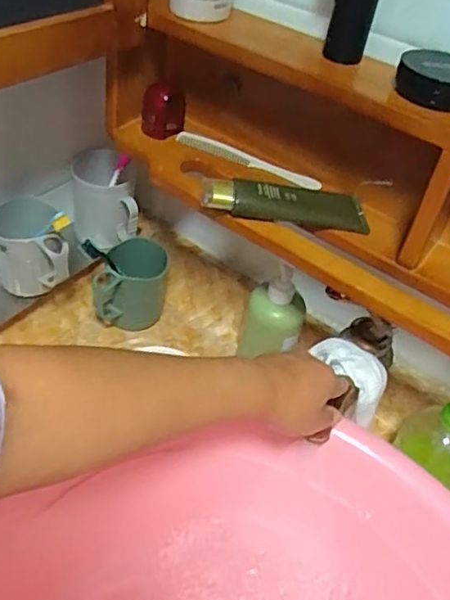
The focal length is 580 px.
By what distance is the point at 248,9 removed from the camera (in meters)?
0.599

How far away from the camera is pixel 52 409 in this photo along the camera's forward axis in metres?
0.357

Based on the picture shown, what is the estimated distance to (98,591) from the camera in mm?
595

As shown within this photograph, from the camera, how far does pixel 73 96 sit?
61.1 cm

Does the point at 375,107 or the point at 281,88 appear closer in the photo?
the point at 375,107

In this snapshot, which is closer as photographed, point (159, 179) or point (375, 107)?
point (375, 107)

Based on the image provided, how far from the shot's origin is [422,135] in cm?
47.2

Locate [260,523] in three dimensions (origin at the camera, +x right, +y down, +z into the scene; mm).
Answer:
(37, 232, 666)

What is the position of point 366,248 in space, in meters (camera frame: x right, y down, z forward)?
(0.140, -0.053, 0.583)

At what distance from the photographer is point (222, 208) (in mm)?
589

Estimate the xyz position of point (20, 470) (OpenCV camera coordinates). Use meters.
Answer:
(-0.118, 0.095, 0.350)

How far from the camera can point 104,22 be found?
1.779 ft

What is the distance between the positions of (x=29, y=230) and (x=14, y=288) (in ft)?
0.282

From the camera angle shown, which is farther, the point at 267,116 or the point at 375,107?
the point at 267,116

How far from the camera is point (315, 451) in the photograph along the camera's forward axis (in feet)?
2.206

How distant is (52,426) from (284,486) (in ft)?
1.236

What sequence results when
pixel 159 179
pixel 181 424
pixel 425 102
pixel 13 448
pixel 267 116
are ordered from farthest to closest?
pixel 267 116 → pixel 159 179 → pixel 425 102 → pixel 181 424 → pixel 13 448

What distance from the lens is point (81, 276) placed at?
80.9 cm

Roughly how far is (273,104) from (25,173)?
327 millimetres

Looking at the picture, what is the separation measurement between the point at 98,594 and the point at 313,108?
1.963ft

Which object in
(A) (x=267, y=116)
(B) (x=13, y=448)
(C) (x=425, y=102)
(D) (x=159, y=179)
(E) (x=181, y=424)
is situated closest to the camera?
(B) (x=13, y=448)

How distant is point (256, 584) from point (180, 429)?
0.287 meters
